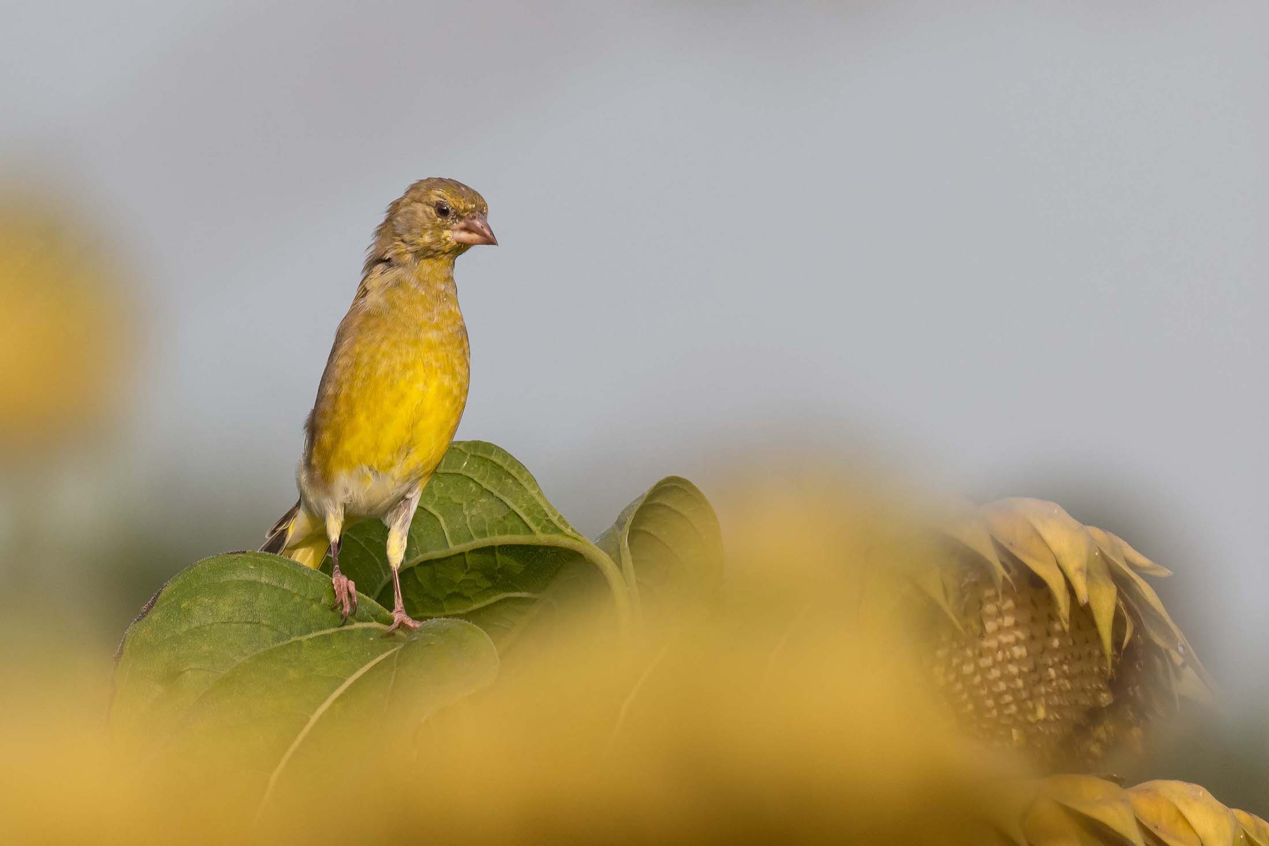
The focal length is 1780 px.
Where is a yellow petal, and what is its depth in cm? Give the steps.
Location: (1028, 551)
Endpoints: (991, 503), (1070, 627)
Span in the image = sqrt((1070 - 991)^2 + (627 - 503)^2) = 147 px
Actual span: about 3.7 cm
Distance from the camera = focal length * actual span / span in the image = 1780 * 3.7 / 147 = 44.8 cm
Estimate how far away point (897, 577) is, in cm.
40.4
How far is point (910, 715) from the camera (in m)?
0.356
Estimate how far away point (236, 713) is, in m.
0.398
